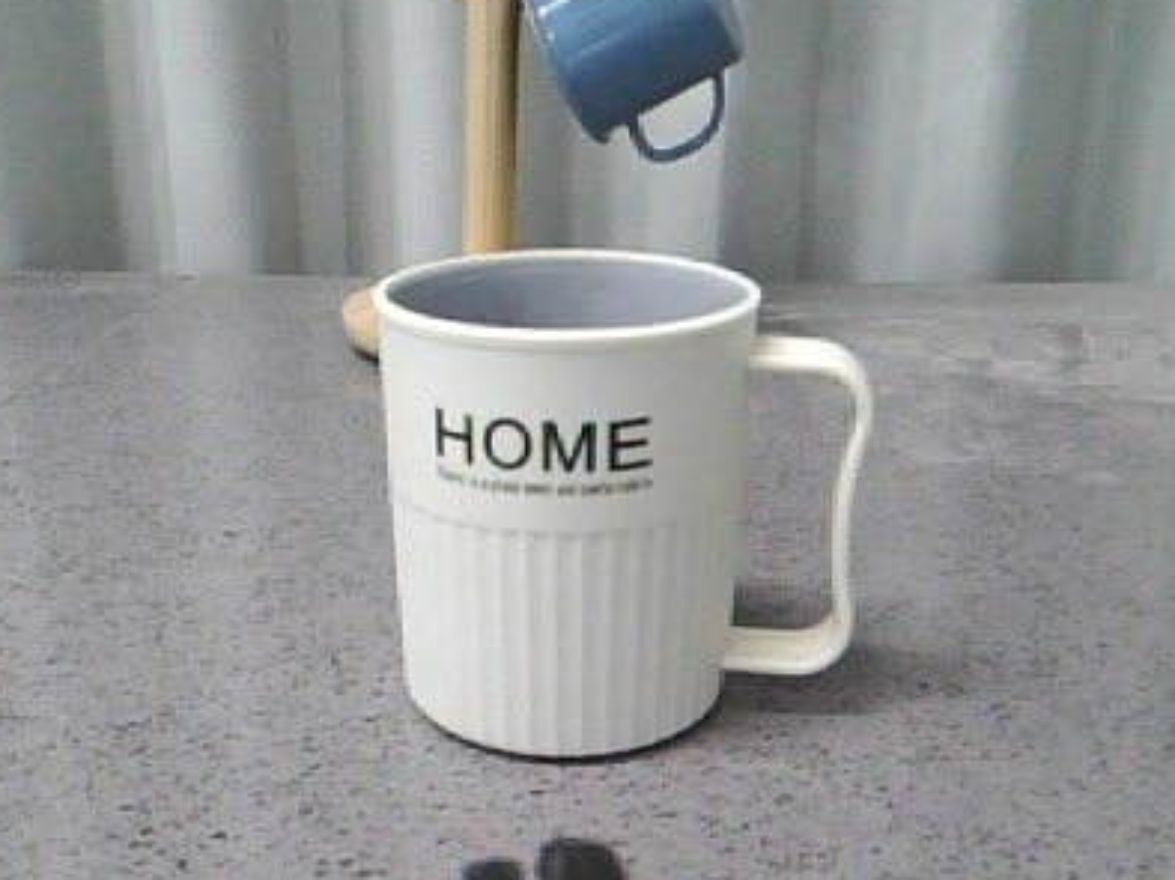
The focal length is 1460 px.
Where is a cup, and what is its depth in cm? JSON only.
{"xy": [565, 389], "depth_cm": 27.2}
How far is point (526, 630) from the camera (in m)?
0.30
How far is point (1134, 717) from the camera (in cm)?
32.8
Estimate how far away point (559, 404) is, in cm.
27.3
